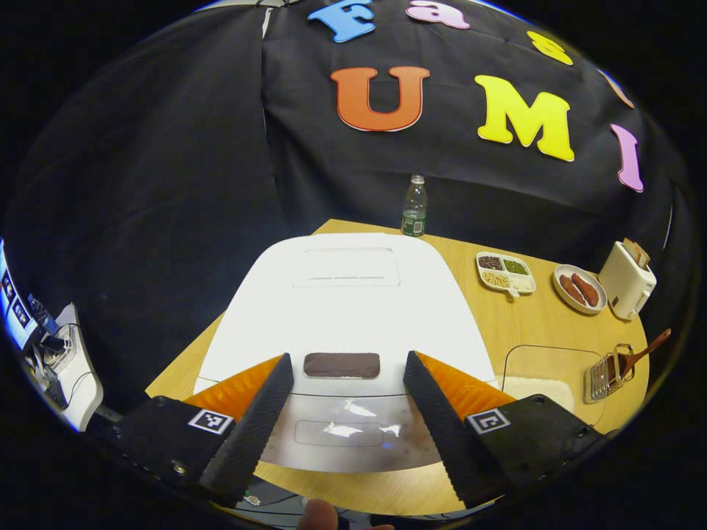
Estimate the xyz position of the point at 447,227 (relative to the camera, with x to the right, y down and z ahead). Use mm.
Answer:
(293, -135, 686)

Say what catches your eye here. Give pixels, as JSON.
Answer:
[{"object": "white rice cooker", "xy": [345, 309]}, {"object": "chopstick holder", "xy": [605, 375]}]

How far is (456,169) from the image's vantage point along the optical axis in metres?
0.580

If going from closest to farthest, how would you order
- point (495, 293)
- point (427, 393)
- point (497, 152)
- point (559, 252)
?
1. point (427, 393)
2. point (495, 293)
3. point (497, 152)
4. point (559, 252)

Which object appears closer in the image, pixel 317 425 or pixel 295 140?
pixel 317 425

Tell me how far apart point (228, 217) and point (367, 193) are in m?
0.457

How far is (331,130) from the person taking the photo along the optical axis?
2.056ft

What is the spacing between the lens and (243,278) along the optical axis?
30.93 inches

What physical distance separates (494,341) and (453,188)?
502 mm

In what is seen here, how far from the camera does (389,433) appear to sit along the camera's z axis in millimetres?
109

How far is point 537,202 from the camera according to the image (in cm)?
52.8

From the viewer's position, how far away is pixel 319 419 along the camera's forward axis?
119 mm

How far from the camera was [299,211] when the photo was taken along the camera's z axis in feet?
2.706

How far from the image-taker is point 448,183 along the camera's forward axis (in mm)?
610

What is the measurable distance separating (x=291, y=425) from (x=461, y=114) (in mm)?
780

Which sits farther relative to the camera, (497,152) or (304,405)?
(497,152)

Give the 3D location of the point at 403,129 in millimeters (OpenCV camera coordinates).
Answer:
(142, -444, 565)

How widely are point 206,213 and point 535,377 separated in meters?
0.894
